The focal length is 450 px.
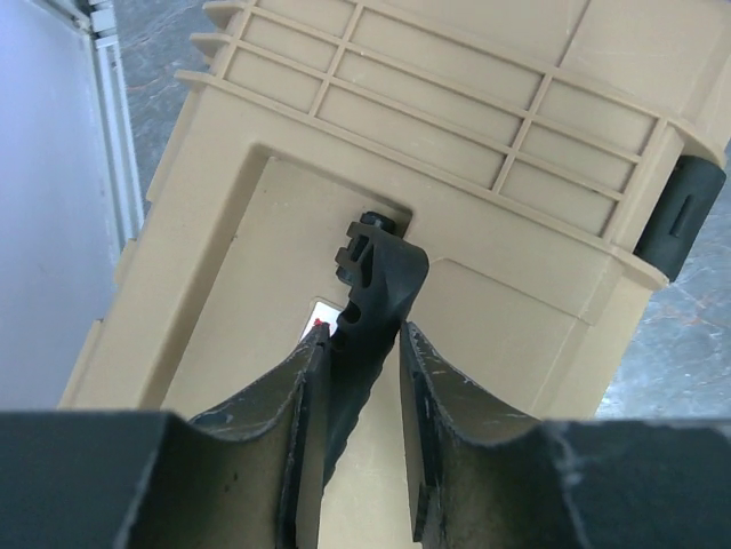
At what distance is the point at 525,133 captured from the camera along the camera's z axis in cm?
18.1

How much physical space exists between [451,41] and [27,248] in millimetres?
407

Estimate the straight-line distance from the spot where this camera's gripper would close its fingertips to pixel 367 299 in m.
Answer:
0.018

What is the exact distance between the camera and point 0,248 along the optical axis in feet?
1.217

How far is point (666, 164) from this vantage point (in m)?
0.181

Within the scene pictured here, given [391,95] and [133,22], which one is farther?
[133,22]

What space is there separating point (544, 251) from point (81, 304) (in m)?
0.445

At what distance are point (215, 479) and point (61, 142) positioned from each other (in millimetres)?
526

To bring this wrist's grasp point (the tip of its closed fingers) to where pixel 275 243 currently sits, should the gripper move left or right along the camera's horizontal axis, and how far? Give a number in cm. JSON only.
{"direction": "left", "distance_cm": 4.1}

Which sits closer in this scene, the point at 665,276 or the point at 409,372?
the point at 409,372

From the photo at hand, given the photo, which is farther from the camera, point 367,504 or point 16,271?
point 16,271

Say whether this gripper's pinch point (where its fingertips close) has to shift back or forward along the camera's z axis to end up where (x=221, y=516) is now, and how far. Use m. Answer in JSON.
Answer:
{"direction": "back", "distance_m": 0.102}

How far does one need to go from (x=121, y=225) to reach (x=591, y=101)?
0.461 m

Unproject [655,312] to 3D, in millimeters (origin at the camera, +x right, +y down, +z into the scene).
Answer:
(238, 31, 374)

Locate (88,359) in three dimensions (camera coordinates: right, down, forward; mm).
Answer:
(-134, 40, 209)

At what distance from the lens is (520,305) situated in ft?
0.607

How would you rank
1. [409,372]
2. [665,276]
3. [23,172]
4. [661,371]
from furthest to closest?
1. [23,172]
2. [661,371]
3. [665,276]
4. [409,372]

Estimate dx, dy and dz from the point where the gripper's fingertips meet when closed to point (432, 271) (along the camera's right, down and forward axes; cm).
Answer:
(2.7, -2.1, 3.5)

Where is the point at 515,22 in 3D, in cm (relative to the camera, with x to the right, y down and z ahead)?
(5.9, -10.4, 18.2)

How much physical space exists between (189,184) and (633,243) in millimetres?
190

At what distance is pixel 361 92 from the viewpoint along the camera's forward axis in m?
0.185

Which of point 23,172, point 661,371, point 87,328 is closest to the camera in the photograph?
point 661,371

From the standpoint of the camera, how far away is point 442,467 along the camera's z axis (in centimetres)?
6.4

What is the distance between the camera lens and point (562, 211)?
0.609 ft

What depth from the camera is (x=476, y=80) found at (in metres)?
0.180

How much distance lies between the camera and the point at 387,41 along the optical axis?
0.609 feet

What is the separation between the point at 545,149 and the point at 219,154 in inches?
5.46
